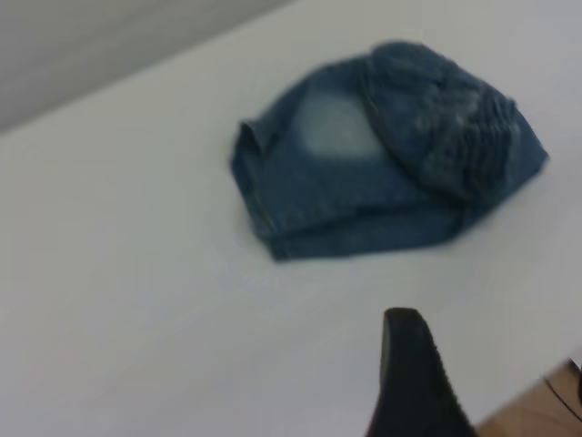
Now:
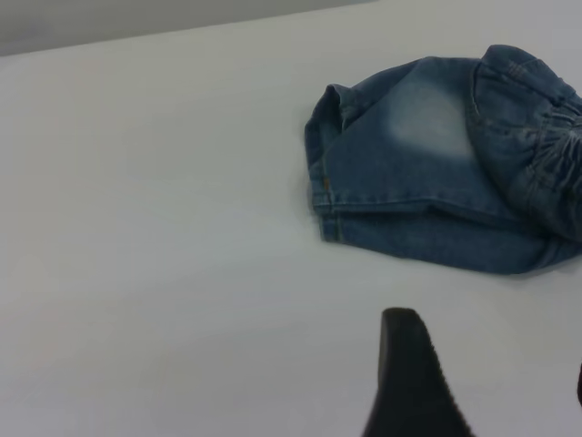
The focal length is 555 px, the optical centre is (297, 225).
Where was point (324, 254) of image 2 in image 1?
[280, 275]
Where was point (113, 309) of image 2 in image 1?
[109, 384]
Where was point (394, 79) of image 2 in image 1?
[296, 97]
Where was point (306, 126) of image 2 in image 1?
[231, 161]
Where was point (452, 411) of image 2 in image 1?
on the gripper
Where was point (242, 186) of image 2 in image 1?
[190, 234]
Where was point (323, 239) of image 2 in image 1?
[274, 260]
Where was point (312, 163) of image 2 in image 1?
[246, 195]
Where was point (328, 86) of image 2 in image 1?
[240, 123]
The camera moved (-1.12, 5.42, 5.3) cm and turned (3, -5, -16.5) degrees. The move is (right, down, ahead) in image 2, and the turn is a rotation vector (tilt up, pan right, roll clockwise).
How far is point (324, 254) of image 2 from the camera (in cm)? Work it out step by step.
Same point in image 1: (280, 275)
Lens distortion: small
Without the rotation = (280, 275) rotated by (-3, 5, 16.5) degrees = (310, 304)
Shift in y = 304 - 254 = 50 px
Pixels from centre = 304 - 225 = 79 px
Depth = (focal length * move down - pixels from centre * move ahead) / shift = (555 * 5.42 - 79 * 5.3) / 50 = (3008.1 - 418.7) / 50 = 2589.4 / 50 = 51.8 cm
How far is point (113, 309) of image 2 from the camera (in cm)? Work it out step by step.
Same point in image 1: (109, 384)
Lens distortion: small
Without the rotation = (109, 384) rotated by (-3, 5, 16.5) degrees = (118, 358)
Shift in y = 358 - 309 = 49 px
Pixels from centre = 358 - 225 = 133 px
Depth = (focal length * move down - pixels from centre * move ahead) / shift = (555 * 5.42 - 133 * 5.3) / 49 = (3008.1 - 704.9) / 49 = 2303.2 / 49 = 47.0 cm
